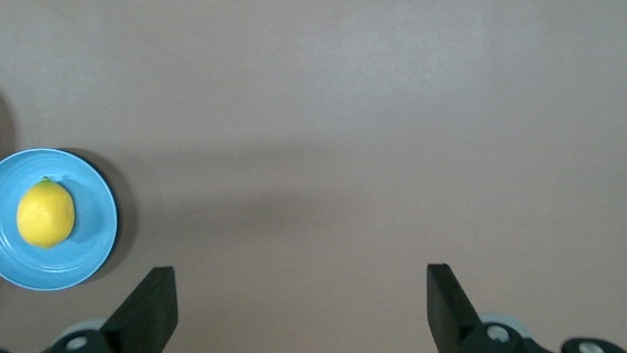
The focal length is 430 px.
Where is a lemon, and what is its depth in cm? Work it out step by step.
Pixel: (45, 210)
Endpoints: (24, 194), (67, 237)
Size in the image = sqrt((67 - 24)**2 + (237 - 194)**2) = 61 px
Physical size ~ 7.8 cm
Distance = focal length * physical size / size in the image = 430 * 7.8 / 61 = 55.0 cm
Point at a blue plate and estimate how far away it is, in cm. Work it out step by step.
Pixel: (60, 267)
Endpoints: (46, 149), (46, 289)
Size in the image = 289 - 149 = 140 px
Physical size ~ 19.6 cm
Distance = focal length * physical size / size in the image = 430 * 19.6 / 140 = 60.2 cm
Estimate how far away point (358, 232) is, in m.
0.609
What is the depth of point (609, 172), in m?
0.605
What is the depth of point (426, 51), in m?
0.597
